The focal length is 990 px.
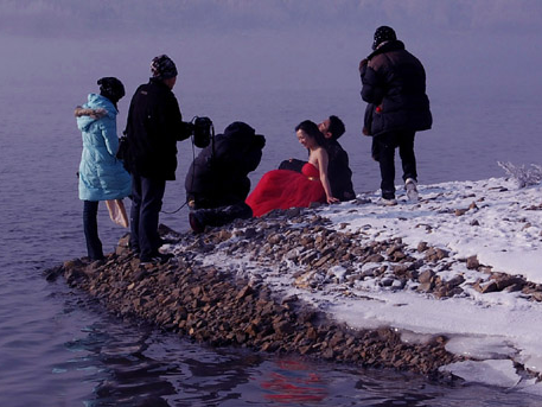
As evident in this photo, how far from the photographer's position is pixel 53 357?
8.60 meters

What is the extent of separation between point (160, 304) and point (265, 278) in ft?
3.49

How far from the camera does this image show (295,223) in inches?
435

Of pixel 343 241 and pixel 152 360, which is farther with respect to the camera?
pixel 343 241

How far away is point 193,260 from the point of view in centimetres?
1082

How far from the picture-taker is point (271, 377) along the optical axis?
302 inches

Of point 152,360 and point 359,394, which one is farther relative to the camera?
point 152,360

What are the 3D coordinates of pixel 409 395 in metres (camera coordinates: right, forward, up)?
(0.98, 7.00, -1.36)

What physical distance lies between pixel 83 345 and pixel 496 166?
17330 mm

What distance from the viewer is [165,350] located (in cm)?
866

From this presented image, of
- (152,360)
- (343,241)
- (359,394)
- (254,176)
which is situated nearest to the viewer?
(359,394)

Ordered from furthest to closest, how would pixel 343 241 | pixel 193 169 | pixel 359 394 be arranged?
1. pixel 193 169
2. pixel 343 241
3. pixel 359 394

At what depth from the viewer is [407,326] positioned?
7974 millimetres

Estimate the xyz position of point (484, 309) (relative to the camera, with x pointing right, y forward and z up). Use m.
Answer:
(1.71, 7.90, -0.85)

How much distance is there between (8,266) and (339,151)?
15.2ft

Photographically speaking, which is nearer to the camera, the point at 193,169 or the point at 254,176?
the point at 193,169

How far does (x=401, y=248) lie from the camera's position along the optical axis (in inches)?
371

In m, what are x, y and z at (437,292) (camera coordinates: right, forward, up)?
(1.41, 8.37, -0.76)

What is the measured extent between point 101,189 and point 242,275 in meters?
2.19

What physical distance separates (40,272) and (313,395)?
6338 mm

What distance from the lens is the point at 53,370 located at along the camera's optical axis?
819cm

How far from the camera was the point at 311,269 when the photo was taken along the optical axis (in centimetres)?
957

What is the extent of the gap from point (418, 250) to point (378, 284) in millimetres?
673
